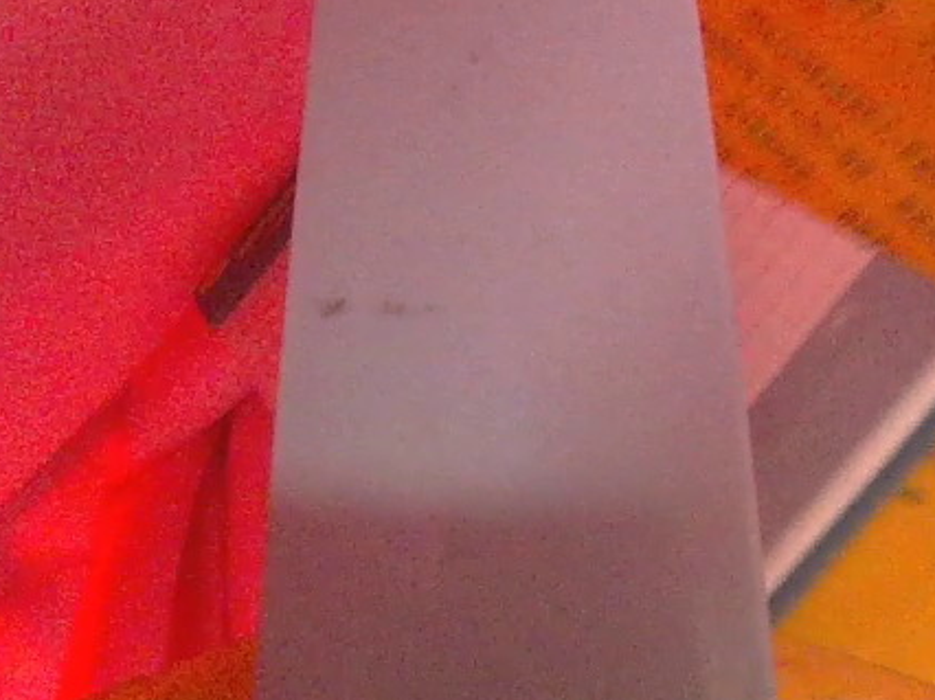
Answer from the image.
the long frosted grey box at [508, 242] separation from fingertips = 49 millimeters
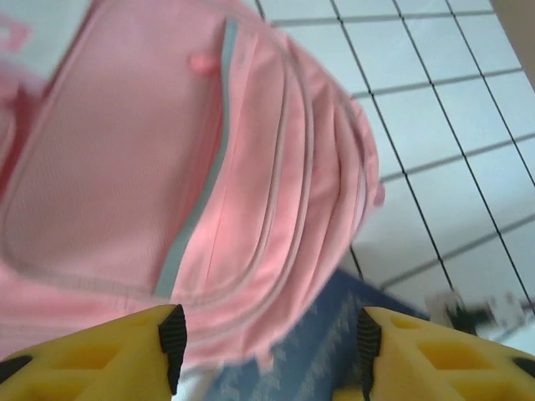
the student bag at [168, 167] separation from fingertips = 142 millimeters
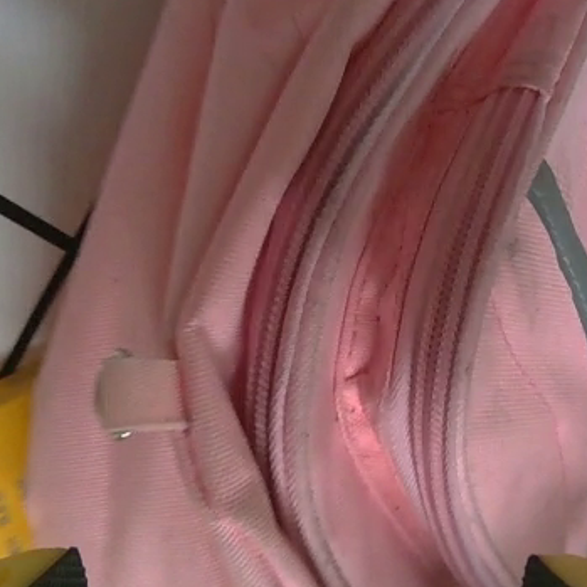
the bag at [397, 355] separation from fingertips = 49 millimeters
